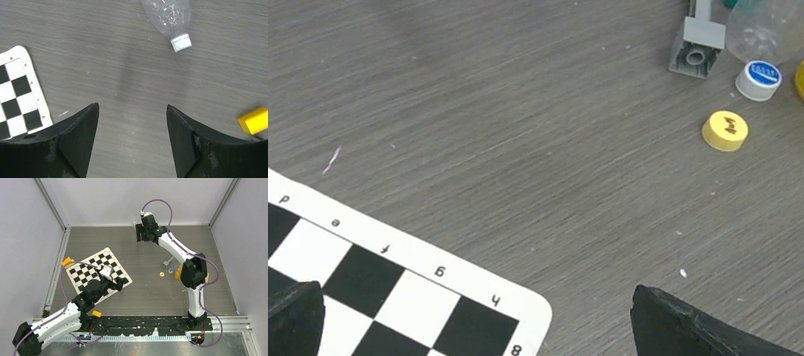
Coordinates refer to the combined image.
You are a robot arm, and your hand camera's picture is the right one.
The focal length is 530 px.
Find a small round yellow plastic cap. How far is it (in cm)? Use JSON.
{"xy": [726, 131], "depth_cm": 38.0}
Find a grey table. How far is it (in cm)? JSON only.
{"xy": [518, 123], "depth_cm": 38.2}
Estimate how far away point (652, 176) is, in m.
0.368
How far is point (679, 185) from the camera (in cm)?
36.6
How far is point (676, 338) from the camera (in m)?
0.116
